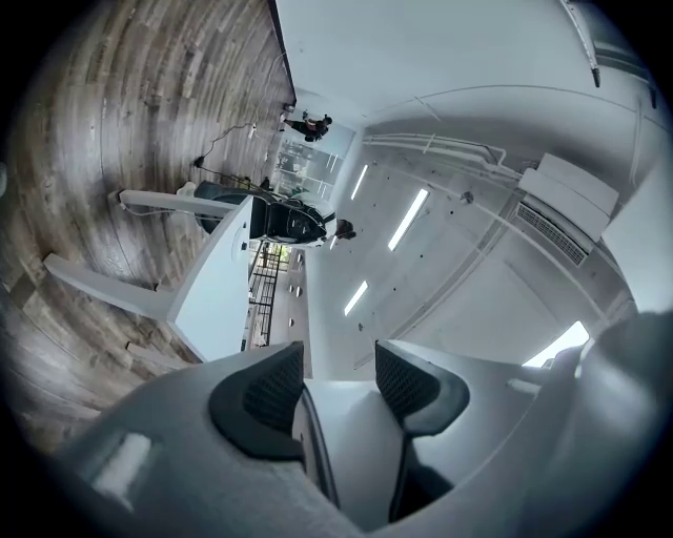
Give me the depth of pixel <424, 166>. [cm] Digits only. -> 334
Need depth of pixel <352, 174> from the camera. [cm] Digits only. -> 567
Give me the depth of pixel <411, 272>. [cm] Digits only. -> 325
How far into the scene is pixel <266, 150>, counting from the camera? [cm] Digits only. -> 319
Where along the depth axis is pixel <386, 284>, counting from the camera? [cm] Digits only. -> 397
